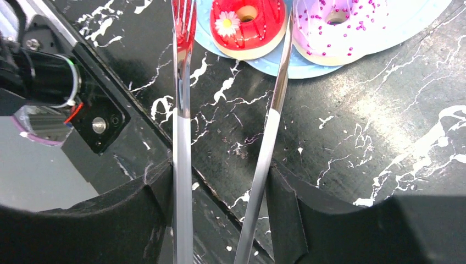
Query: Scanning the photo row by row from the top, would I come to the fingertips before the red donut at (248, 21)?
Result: no
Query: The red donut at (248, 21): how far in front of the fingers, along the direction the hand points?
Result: about 124 mm
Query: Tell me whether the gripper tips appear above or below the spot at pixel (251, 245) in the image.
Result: above
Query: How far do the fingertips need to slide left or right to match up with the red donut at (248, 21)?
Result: right: 22 mm
